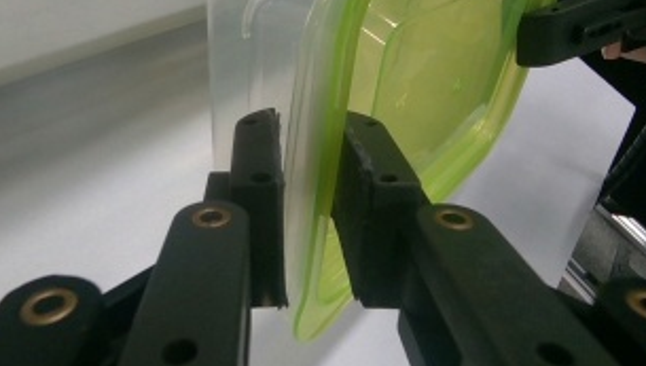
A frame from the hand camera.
Farther one, the container at (x=420, y=43) or the spot at (x=121, y=49)?
a) the spot at (x=121, y=49)
b) the container at (x=420, y=43)
a
Range to the spot at (x=441, y=328)?
a) 72 millimeters
b) 132 millimeters
c) 243 millimeters
a
How far is it from the spot at (x=176, y=161) over to the container at (x=420, y=43)?
a) 53 millimeters
b) 81 millimeters
c) 123 millimeters
c
distance camera the spot at (x=367, y=259)
a) 87 millimeters
b) 49 millimeters
c) 16 millimeters
d) 28 millimeters
a
Assess if the spot at (x=176, y=161) is at a larger distance from the camera than the spot at (x=481, y=235).
a) Yes
b) No
a
Give me the range from the camera to the spot at (x=259, y=343).
a) 116 millimeters
b) 195 millimeters
b
camera to the spot at (x=64, y=223) distance pls
a) 179 millimeters
b) 367 millimeters
a
